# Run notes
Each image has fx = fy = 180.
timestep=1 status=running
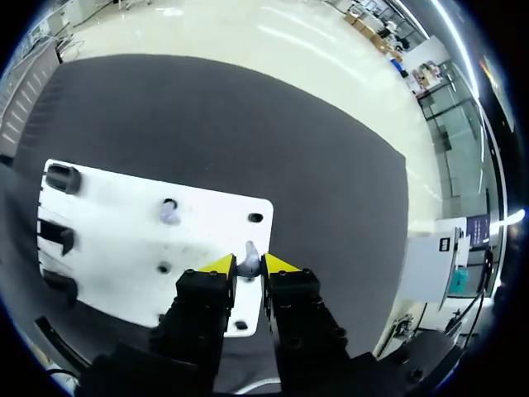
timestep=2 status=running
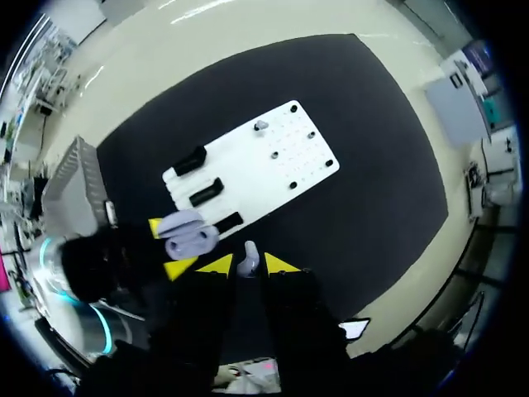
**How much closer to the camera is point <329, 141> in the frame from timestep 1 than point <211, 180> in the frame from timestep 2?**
6.7 centimetres

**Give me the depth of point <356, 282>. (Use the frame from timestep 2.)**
29.4 centimetres

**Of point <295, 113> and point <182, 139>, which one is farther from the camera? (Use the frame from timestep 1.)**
point <295, 113>

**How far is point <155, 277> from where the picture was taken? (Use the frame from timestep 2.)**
29.2 centimetres

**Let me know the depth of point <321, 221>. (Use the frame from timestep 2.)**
29.9 centimetres

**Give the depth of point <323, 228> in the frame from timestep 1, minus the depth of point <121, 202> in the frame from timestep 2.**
-9.9 centimetres

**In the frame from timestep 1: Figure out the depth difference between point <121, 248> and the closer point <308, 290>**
5.3 centimetres

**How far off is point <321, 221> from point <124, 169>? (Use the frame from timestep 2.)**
42.3 centimetres

